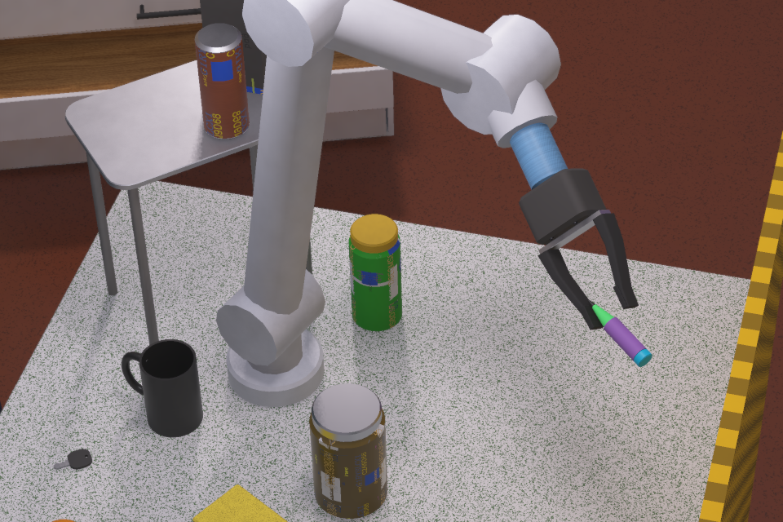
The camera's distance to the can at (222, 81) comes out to 2.43 m.
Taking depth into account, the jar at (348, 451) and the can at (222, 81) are 0.44 m apart.
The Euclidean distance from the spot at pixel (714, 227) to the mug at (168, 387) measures 1.78 m.
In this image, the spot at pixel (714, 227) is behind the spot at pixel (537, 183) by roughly 1.81 m.
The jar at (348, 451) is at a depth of 2.38 m.
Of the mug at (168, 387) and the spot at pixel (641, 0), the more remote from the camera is the spot at pixel (641, 0).
